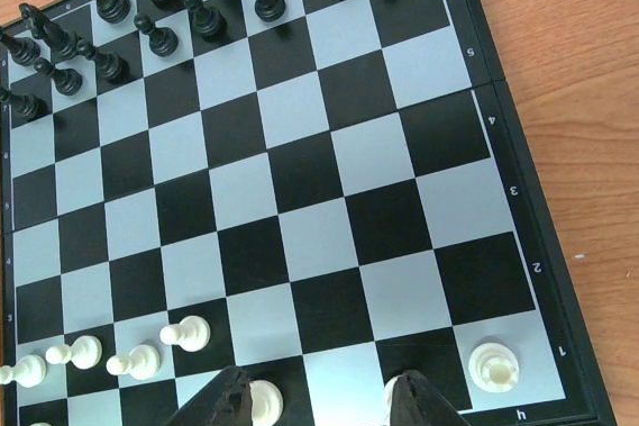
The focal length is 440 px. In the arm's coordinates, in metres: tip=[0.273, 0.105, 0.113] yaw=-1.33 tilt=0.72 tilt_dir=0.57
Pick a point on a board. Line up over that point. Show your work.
Board: pixel (298, 228)
Spot straight below the gripper: (387, 357)
Error right in the image ≈ -0.038 m
Error up in the image ≈ 0.056 m
Image right, in the arm's axes = (cos(yaw), sin(yaw)) = (cos(-1.33), sin(-1.33)) = (0.238, -0.971)
Image up, in the arm's axes = (-sin(yaw), cos(yaw)) = (0.971, 0.238)
Move = error right × image right + error up × image up = -0.038 × (0.238, -0.971) + 0.056 × (0.971, 0.238) = (0.045, 0.050) m
Target = tip + move = (0.273, 0.105) + (0.045, 0.050) = (0.318, 0.155) m
Distance to move = √(0.045² + 0.050²) = 0.067 m
Lined up already (within 0.02 m)? 0.067 ≥ 0.02, so no
